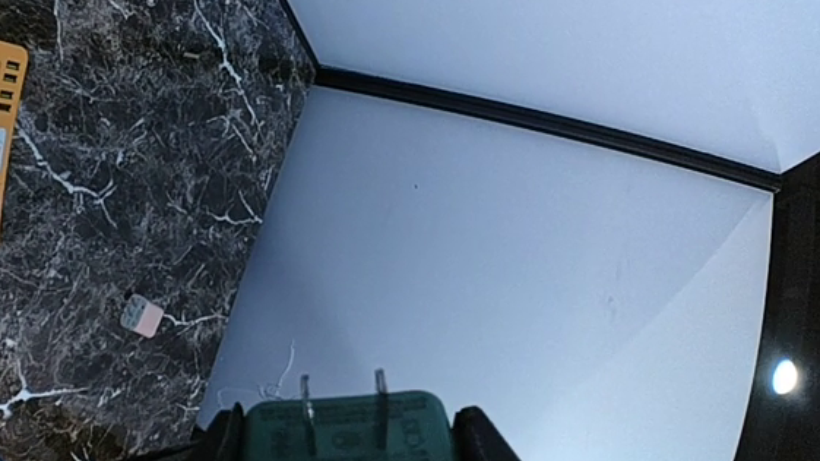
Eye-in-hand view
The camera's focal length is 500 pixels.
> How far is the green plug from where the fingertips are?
About 0.6in.
